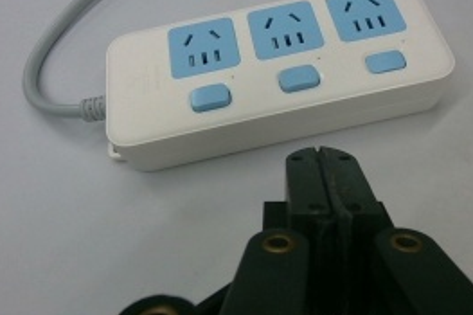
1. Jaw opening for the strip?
7.3 cm
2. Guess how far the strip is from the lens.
18.8 cm
